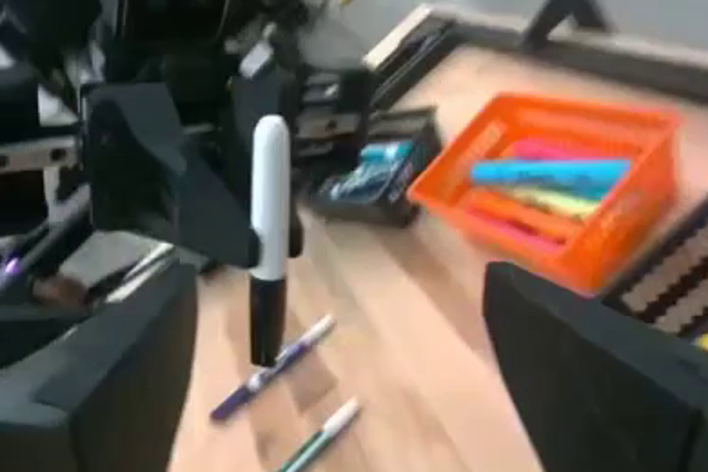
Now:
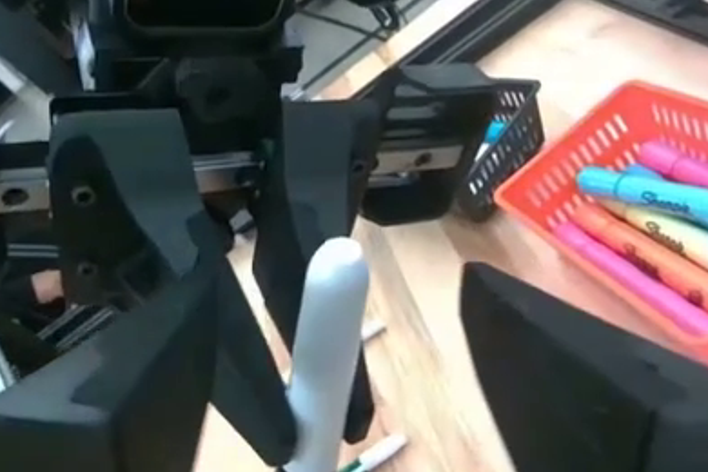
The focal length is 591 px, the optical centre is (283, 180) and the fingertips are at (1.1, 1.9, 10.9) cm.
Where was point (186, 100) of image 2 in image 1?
[168, 82]
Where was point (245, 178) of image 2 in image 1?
[210, 140]
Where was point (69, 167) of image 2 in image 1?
[99, 123]
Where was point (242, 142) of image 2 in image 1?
[206, 117]
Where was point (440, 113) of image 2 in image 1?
[339, 92]
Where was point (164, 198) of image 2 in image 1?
[162, 135]
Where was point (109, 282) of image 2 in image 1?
[123, 211]
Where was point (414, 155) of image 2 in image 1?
[325, 122]
